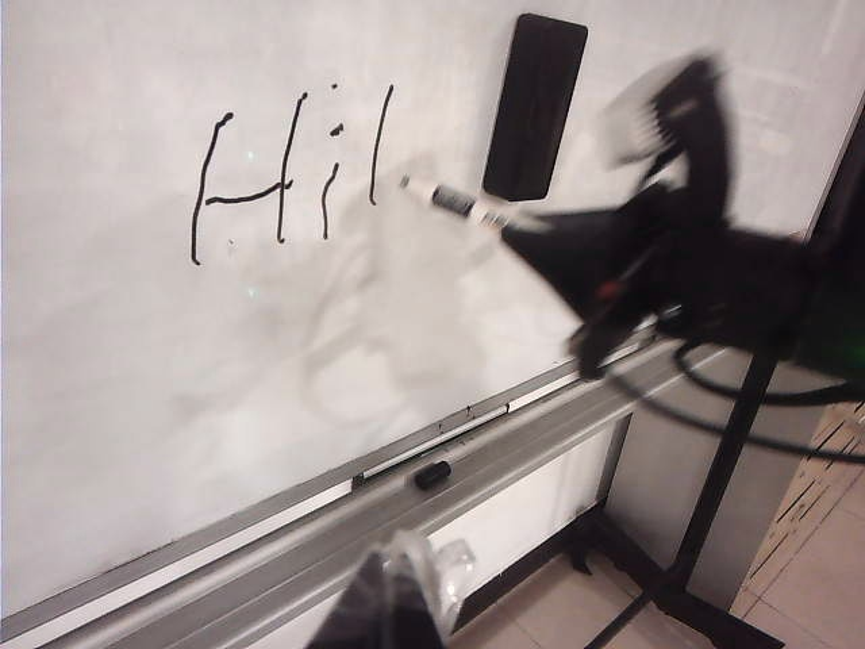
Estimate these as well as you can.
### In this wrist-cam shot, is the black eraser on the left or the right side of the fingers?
The black eraser? right.

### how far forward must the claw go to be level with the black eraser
Something like 39.0 centimetres.

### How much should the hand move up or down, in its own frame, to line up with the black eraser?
Should be 0.4 centimetres up.

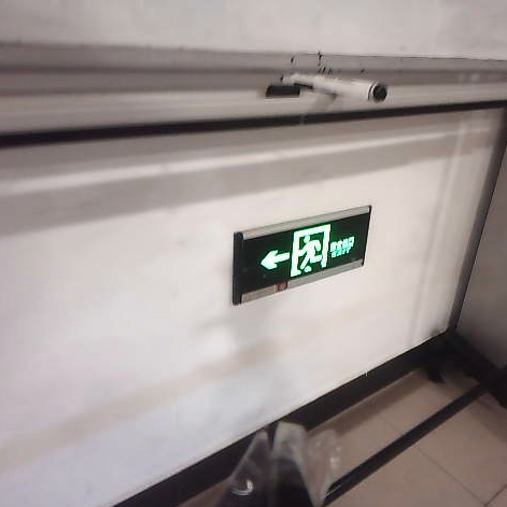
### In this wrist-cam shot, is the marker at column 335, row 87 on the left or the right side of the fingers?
The marker at column 335, row 87? right.

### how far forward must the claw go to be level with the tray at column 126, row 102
Something like 28.9 centimetres.

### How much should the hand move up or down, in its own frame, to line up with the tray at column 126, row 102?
Should be 0.9 centimetres up.

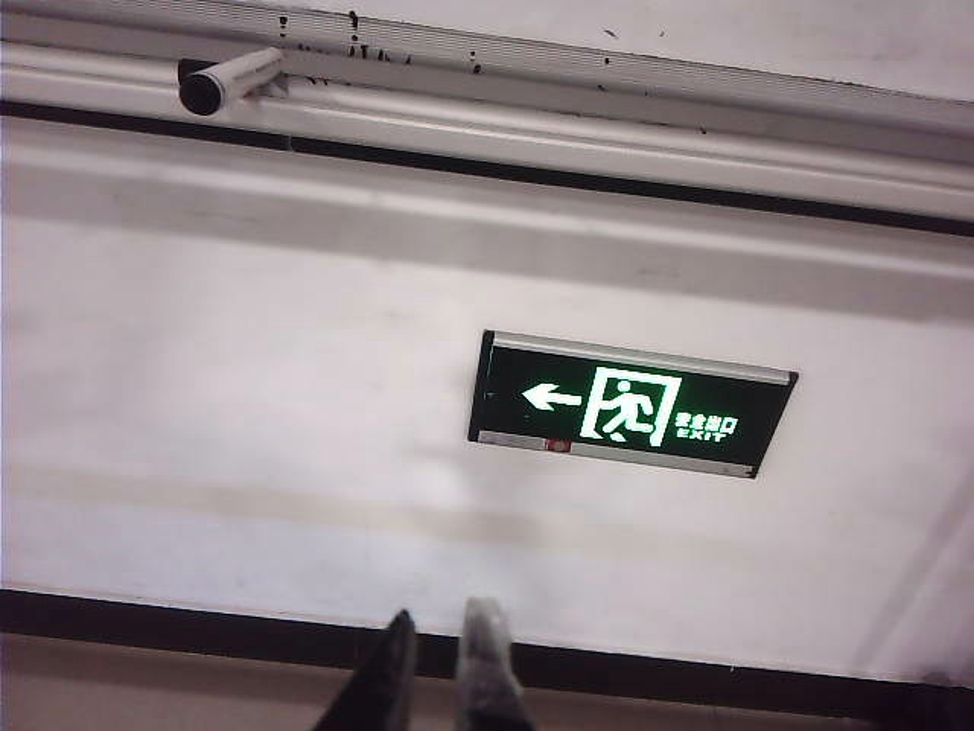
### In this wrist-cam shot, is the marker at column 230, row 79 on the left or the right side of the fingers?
The marker at column 230, row 79? left.

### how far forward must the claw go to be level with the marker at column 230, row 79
Something like 26.1 centimetres.

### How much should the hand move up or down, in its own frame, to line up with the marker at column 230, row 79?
Should be 2.8 centimetres up.

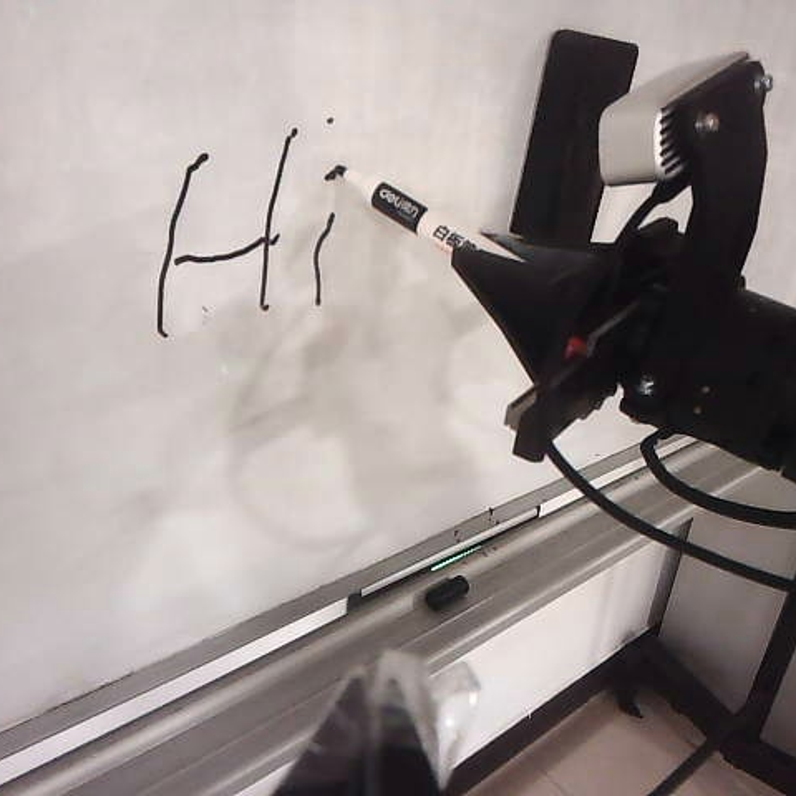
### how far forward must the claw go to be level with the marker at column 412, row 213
Something like 27.2 centimetres.

